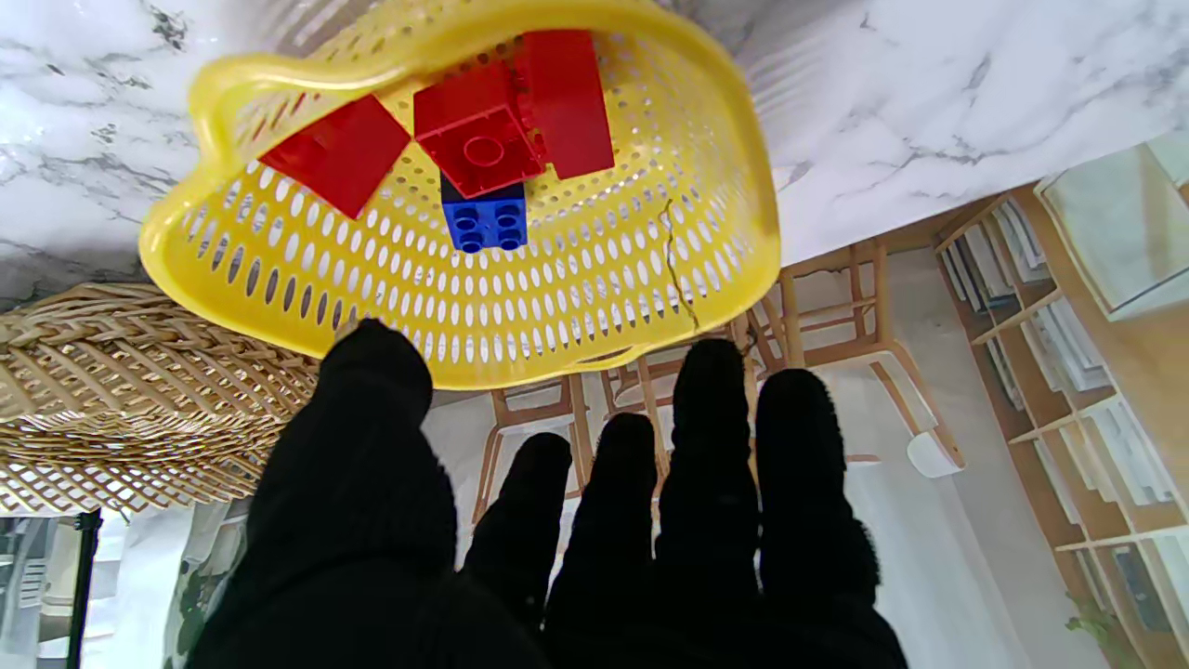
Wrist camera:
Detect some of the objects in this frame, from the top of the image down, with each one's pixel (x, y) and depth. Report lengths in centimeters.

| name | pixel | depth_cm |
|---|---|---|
| red toy block | [563, 98] | 14.4 |
| red toy block | [468, 123] | 15.1 |
| red toy block | [344, 156] | 14.1 |
| blue toy block | [496, 218] | 20.0 |
| yellow plastic basket | [675, 241] | 21.9 |
| wooden chair | [873, 345] | 60.2 |
| brown wicker basket | [116, 397] | 20.8 |
| wooden chair | [570, 410] | 68.6 |
| wooden bookshelf | [1099, 539] | 48.1 |

